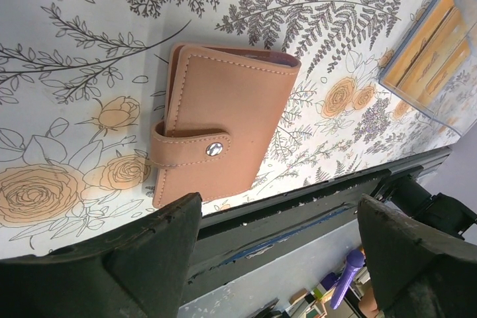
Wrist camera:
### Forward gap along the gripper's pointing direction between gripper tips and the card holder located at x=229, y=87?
Approximately 3.9 cm.

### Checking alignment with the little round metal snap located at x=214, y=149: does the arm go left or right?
Looks like left.

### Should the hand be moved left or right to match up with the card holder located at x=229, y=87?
Going by the photo, left.

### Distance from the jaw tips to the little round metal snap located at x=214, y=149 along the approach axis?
2.8 cm more.

